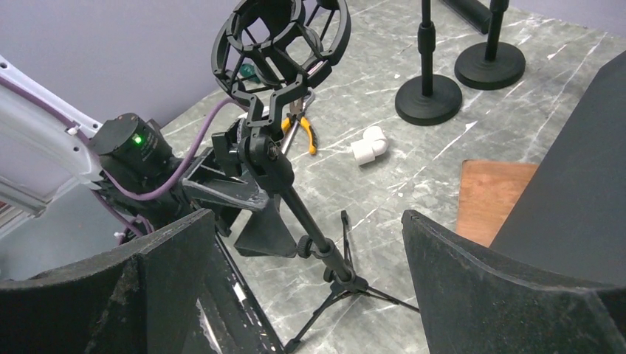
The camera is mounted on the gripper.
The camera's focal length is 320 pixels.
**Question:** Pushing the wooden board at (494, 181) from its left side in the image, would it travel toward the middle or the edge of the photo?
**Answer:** the edge

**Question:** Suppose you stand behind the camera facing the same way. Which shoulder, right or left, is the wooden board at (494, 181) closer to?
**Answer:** right

